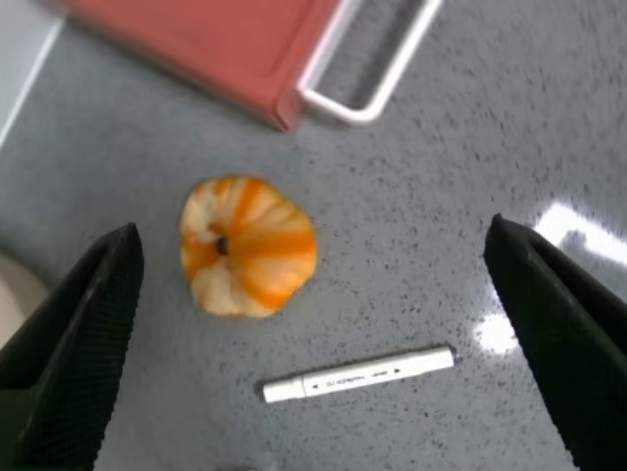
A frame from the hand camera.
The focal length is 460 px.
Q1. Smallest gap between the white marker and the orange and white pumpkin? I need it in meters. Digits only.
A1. 0.054

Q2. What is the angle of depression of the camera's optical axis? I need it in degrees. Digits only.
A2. 84

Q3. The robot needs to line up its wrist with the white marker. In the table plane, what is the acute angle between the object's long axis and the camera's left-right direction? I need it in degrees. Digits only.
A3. 15

